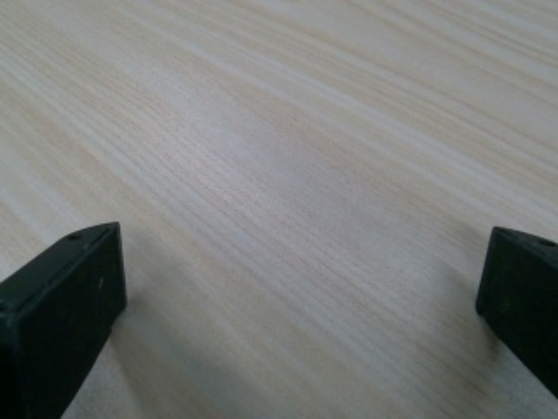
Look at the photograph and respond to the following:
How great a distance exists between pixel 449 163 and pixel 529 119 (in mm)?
36

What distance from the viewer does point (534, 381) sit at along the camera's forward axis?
0.09 metres

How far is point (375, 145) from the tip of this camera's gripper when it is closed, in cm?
4.0

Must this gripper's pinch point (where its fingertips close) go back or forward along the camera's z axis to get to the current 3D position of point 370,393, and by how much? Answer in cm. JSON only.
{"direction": "back", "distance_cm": 2.3}

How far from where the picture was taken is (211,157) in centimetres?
11.8

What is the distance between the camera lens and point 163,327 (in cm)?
9.4

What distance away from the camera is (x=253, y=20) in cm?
14.7

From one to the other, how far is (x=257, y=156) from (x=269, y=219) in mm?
22

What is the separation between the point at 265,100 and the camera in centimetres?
12.9

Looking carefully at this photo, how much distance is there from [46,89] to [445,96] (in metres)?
0.14

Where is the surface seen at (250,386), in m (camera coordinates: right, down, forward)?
(-0.007, 0.042, 0.089)

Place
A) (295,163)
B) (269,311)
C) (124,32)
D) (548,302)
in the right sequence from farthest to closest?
(124,32)
(295,163)
(269,311)
(548,302)

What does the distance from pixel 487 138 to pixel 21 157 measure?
149 mm

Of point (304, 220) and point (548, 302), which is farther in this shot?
point (304, 220)

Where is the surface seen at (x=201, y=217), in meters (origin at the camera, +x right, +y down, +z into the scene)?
(-0.022, 0.002, 0.108)

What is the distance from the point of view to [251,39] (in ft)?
0.47

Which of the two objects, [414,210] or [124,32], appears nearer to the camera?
[414,210]

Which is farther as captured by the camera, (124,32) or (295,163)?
(124,32)

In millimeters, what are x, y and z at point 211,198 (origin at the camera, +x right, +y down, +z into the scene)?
(-20, -3, 111)

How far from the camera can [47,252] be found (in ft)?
0.22

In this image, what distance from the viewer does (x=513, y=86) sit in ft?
0.45

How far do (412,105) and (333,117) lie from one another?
28mm

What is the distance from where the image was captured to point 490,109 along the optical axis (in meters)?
0.13

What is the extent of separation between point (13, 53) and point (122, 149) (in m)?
0.07

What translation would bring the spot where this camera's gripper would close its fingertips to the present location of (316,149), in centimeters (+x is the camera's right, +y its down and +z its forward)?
(0.8, -2.8, 0.8)

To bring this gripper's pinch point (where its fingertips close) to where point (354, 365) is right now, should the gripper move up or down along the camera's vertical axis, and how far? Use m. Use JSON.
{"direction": "down", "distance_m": 0.029}

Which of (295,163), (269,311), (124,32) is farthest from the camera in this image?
(124,32)
